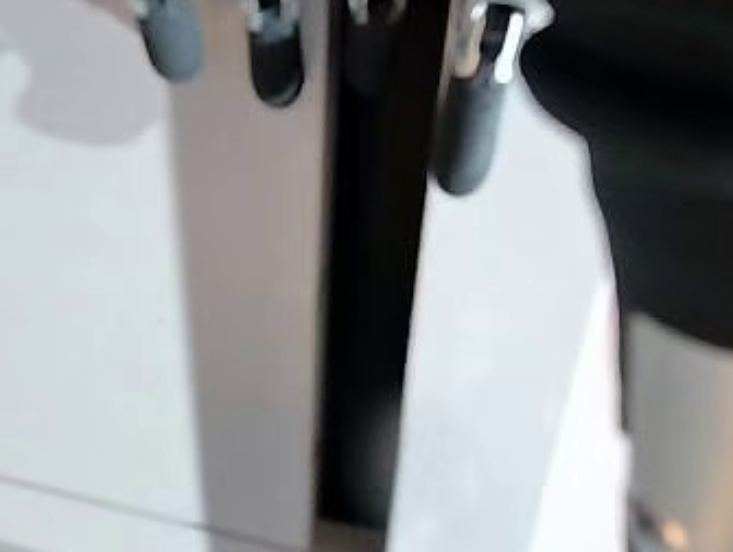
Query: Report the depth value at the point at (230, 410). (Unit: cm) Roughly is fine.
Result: About 25 cm from the camera.
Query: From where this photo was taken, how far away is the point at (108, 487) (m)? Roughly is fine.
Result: I'd say 0.28 m.
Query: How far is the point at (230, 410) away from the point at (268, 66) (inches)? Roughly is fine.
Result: I get 5 in.
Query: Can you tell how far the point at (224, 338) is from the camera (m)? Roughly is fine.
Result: I'd say 0.23 m.
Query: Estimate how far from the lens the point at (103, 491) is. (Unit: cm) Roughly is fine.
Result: Somewhere near 28 cm.
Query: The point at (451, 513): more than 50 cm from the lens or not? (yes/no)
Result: no
